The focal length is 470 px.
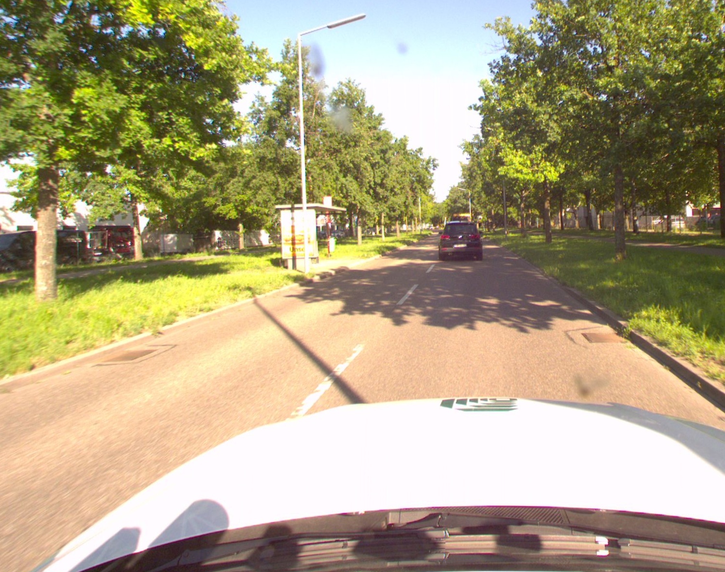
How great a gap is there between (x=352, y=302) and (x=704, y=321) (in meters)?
6.65

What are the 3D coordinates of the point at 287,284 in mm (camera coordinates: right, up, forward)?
(-1901, 101, 14010)

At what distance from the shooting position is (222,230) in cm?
4632

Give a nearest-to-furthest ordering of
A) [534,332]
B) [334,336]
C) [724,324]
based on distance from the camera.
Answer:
[724,324] < [534,332] < [334,336]

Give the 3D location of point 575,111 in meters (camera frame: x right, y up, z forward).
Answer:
(6.42, 5.16, 12.79)

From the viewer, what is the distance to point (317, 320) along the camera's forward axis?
8637mm

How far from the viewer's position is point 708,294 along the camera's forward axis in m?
7.33

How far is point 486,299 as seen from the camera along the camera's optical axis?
935cm

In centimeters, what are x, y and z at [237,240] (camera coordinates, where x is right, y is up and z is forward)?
(-1099, 439, 4740)

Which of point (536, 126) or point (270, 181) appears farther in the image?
point (270, 181)

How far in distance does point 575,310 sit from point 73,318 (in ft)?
28.1

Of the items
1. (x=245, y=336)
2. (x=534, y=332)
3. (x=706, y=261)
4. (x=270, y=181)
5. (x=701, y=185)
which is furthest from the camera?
(x=701, y=185)

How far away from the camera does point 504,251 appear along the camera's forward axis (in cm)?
2532

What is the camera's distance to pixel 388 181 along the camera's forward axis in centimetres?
3465

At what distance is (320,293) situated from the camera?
40.6ft

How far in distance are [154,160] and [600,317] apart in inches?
439

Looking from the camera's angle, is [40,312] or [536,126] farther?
[536,126]

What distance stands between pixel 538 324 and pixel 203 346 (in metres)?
4.79

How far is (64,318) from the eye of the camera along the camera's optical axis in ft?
30.1

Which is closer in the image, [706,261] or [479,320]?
[479,320]

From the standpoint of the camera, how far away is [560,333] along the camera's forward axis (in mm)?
6260

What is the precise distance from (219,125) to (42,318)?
4875 millimetres

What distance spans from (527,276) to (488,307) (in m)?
5.24
